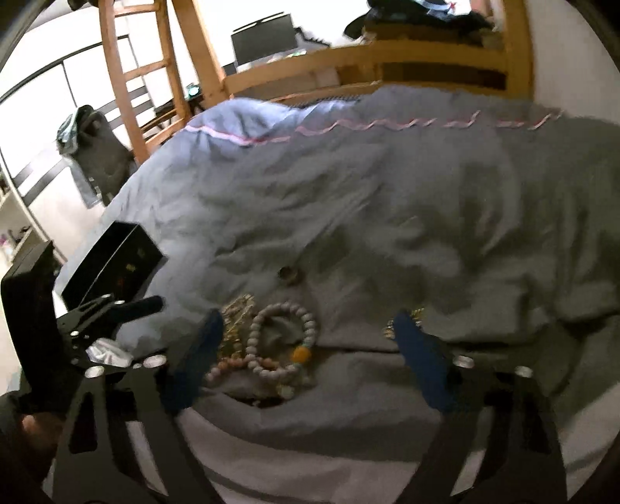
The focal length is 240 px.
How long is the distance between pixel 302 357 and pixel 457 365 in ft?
0.421

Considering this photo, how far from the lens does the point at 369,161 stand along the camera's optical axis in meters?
0.283

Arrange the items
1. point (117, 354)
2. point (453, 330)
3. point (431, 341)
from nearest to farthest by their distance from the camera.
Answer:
point (431, 341) < point (453, 330) < point (117, 354)

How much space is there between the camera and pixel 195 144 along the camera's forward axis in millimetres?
467

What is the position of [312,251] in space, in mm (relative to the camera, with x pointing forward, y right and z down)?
(221, 2, 0)

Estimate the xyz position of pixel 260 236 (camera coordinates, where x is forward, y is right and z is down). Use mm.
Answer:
(273, -57, -17)

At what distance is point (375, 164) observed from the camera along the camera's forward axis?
0.280m

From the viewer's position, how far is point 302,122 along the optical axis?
1.574ft

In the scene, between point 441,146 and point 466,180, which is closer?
point 466,180

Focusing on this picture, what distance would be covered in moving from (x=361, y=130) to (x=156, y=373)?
17.06 inches

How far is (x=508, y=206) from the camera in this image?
0.185 meters

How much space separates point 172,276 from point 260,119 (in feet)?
1.397

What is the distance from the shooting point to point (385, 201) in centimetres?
22.9

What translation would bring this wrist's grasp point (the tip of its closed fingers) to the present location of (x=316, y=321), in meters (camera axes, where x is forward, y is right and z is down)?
(0.061, 0.004, 0.021)

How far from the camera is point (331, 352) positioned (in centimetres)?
17.2

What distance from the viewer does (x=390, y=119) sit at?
38.5 cm

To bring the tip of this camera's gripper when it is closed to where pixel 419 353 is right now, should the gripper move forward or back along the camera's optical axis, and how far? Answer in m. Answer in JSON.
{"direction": "back", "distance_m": 0.047}

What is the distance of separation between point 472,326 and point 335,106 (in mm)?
551

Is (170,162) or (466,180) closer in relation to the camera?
(466,180)

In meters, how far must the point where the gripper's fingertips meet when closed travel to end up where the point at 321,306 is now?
0.070

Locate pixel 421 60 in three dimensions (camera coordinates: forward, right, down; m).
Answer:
(0.501, 0.340, -0.584)

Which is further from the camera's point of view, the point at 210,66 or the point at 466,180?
the point at 210,66

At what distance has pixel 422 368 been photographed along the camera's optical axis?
7.7 centimetres

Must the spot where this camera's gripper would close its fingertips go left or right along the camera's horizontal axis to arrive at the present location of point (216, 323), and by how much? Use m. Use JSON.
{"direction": "left", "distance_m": 0.043}

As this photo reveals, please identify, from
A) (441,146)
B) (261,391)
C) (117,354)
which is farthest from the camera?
(441,146)

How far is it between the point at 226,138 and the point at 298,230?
370 millimetres

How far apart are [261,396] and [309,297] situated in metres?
0.094
